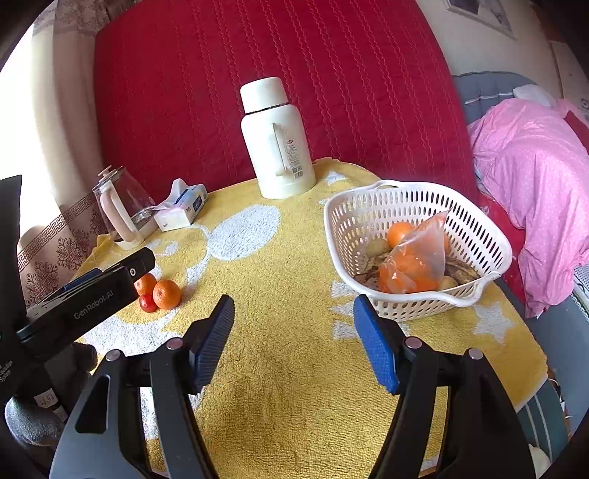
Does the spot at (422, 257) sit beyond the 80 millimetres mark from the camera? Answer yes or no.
Yes
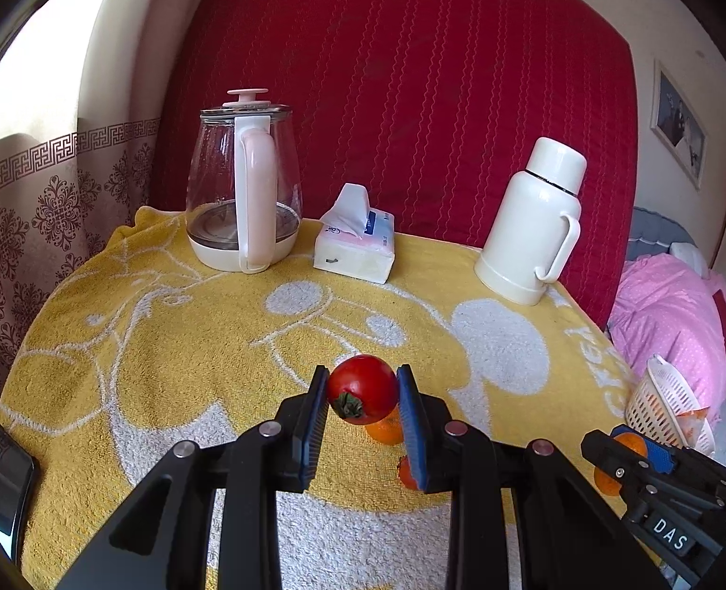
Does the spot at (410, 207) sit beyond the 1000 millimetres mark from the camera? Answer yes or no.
No
